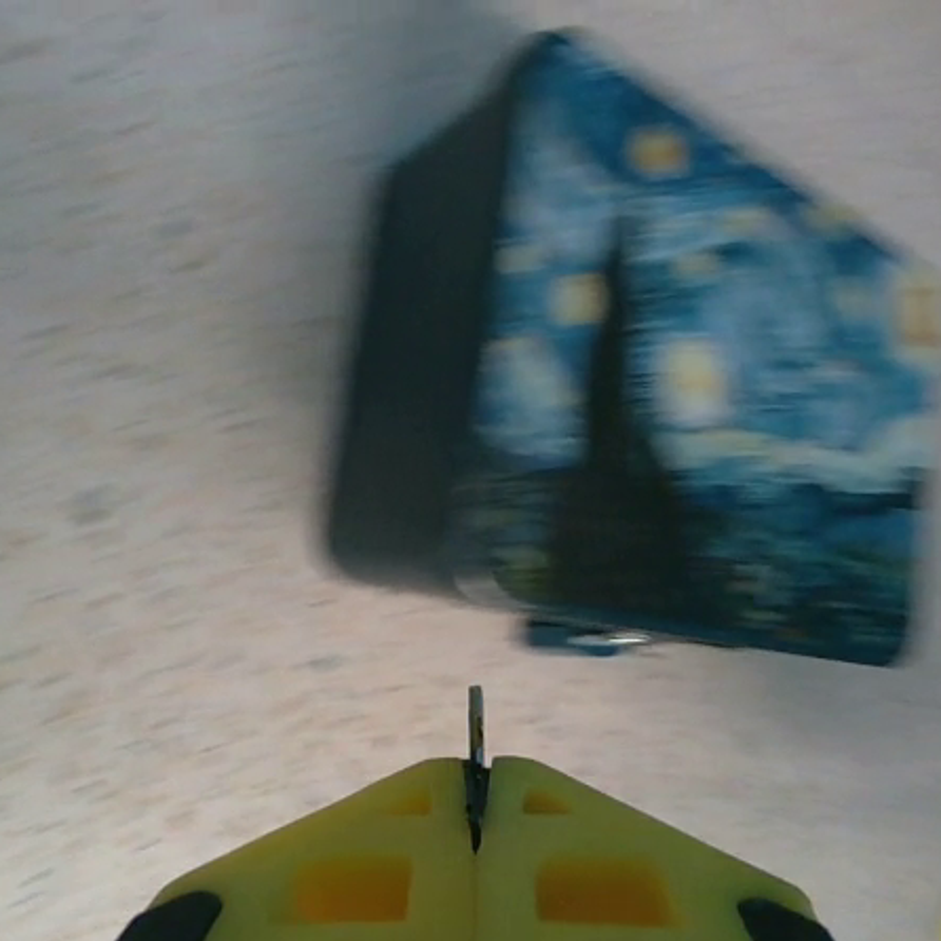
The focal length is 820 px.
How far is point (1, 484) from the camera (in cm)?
18.1
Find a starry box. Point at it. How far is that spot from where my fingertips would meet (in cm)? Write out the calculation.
Where the fingertips would meet: at (477, 806), depth ≈ 9.3 cm
Starry box: at (646, 368), depth ≈ 19.0 cm
Ahead = object depth - fingertip depth = 19.0 - 9.3 = 9.7 cm
Right of the fingertips ≈ 4.0 cm
Down from the fingertips ≈ -6.6 cm
Total distance = √(ahead² + right² + down²) = √(9.7² + 4.0² + (-6.6)²) = 12.4 cm
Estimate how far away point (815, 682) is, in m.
0.347
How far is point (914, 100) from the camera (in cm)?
41.7
